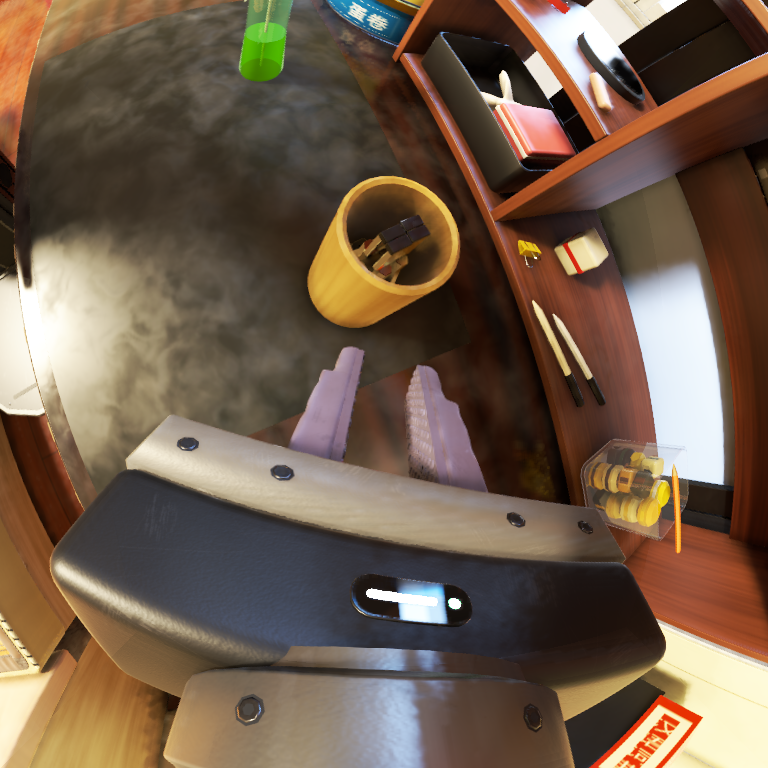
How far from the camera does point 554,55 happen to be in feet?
0.608

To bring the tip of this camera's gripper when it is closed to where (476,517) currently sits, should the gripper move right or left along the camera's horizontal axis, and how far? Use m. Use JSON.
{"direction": "right", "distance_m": 0.019}

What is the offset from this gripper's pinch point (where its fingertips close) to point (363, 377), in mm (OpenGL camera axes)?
(-19, 3, -139)

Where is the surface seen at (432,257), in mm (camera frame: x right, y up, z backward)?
(35, 92, -250)

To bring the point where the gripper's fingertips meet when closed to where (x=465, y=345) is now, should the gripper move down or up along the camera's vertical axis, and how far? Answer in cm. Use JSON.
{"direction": "up", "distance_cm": 3.7}

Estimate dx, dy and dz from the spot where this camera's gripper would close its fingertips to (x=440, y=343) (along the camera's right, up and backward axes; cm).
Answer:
(5.5, 3.7, -16.7)

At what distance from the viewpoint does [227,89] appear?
27.5 cm

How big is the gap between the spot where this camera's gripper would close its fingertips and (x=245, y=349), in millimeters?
160

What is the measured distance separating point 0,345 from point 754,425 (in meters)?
1.478

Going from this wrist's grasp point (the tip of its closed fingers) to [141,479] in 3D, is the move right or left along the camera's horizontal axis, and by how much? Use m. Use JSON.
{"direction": "left", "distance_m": 0.043}

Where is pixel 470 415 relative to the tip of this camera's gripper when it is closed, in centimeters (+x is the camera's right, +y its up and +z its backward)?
(8.9, -3.6, -17.8)

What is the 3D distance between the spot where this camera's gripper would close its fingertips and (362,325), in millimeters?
138

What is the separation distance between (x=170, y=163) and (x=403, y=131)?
0.258 m

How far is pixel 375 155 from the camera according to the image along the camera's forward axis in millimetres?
333

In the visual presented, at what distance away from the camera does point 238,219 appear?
287mm

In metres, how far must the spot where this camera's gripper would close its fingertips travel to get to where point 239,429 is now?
0.165

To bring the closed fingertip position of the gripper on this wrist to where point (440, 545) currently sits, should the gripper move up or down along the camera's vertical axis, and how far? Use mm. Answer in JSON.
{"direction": "down", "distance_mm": 32}

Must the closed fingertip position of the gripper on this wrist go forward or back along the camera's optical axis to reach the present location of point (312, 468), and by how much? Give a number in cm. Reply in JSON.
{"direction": "back", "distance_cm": 11.5}

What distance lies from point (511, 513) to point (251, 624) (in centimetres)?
5.8

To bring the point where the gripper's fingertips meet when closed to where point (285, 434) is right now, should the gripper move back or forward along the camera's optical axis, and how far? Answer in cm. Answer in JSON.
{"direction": "forward", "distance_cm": 11.5}
